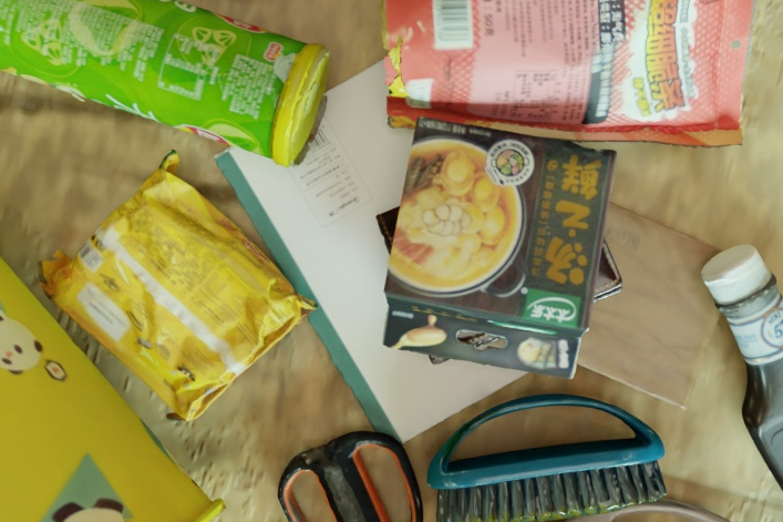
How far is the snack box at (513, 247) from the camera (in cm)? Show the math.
Edges: (518, 133), (480, 364)
Actual size ≈ 13.0 cm
Size in the image = √((518 − 480)² + (364 − 133)²) = 234 px
Focal length ≈ 1020 px
Depth = focal length × actual size ÷ size in the image = 1020 × 13.0 ÷ 234 = 56.7 cm
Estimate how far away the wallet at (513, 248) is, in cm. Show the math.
Edges: (514, 134), (479, 363)
Actual size ≈ 13.6 cm
Size in the image = √((514 − 479)² + (363 − 134)²) = 232 px
Depth = focal length × actual size ÷ size in the image = 1020 × 13.6 ÷ 232 = 59.8 cm
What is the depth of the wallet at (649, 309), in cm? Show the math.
Edges: (676, 230), (617, 381)
Actual size ≈ 9.8 cm
Size in the image = √((676 − 617)² + (381 − 230)²) = 162 px
Depth = focal length × actual size ÷ size in the image = 1020 × 9.8 ÷ 162 = 61.7 cm
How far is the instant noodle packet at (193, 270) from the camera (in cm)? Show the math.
Edges: (106, 218), (245, 371)
Actual size ≈ 12.0 cm
Size in the image = √((245 − 106)² + (371 − 218)²) = 207 px
Depth = focal length × actual size ÷ size in the image = 1020 × 12.0 ÷ 207 = 59.1 cm
